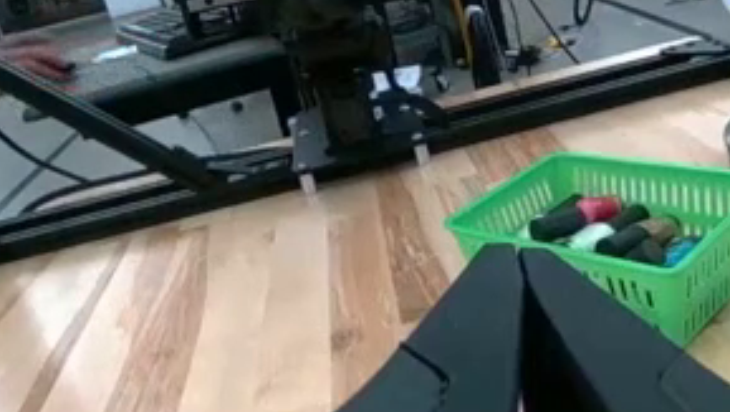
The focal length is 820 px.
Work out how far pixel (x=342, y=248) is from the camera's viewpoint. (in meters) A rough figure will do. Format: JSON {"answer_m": 0.61}
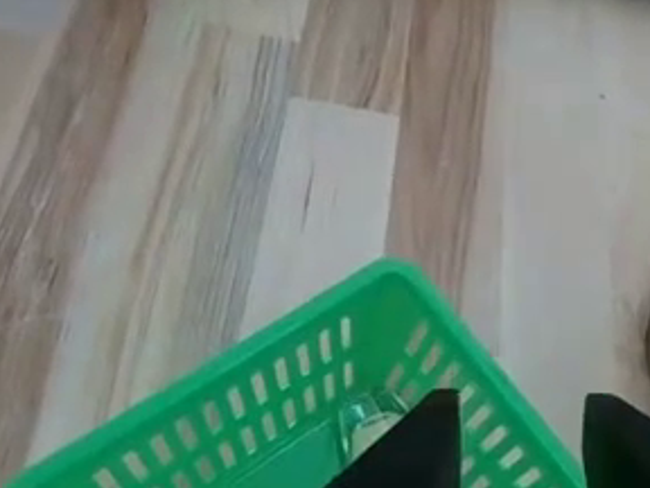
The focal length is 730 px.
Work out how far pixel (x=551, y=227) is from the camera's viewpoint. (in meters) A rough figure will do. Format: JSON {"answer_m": 0.27}
